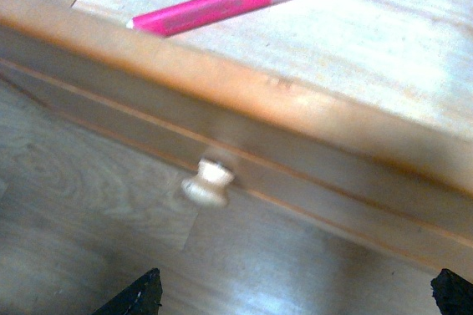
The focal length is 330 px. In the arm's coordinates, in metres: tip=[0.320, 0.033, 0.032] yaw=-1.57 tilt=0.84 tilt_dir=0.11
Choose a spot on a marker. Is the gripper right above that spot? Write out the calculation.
Marker: at (202, 12)
Where the gripper would land: (300, 301)
Offset right in the image ≈ -0.059 m
Offset up in the image ≈ 0.174 m
Image right, in the arm's axes = (cos(yaw), sin(yaw)) = (cos(-1.57), sin(-1.57)) = (0.001, -1.000)
Image up, in the arm's axes = (-sin(yaw), cos(yaw)) = (1.000, 0.001)
Move = offset right × image right + offset up × image up = -0.059 × (0.001, -1.000) + 0.174 × (1.000, 0.001) = (0.174, 0.059) m
Target = tip + move = (0.320, 0.033) + (0.174, 0.059) = (0.494, 0.092) m
Distance to move = √(0.174² + 0.059²) = 0.184 m
Lined up (within 0.02 m)? 0.184 ≥ 0.02, so no
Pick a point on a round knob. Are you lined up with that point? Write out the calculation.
Round knob: at (207, 183)
Where the gripper would land: (300, 301)
Offset right in the image ≈ -0.041 m
Offset up in the image ≈ 0.047 m
Image right, in the arm's axes = (cos(yaw), sin(yaw)) = (cos(-1.57), sin(-1.57)) = (0.001, -1.000)
Image up, in the arm's axes = (-sin(yaw), cos(yaw)) = (1.000, 0.001)
Move = offset right × image right + offset up × image up = -0.041 × (0.001, -1.000) + 0.047 × (1.000, 0.001) = (0.047, 0.041) m
Target = tip + move = (0.320, 0.033) + (0.047, 0.041) = (0.367, 0.074) m
Distance to move = √(0.047² + 0.041²) = 0.062 m
Lined up (within 0.02 m)? 0.062 ≥ 0.02, so no
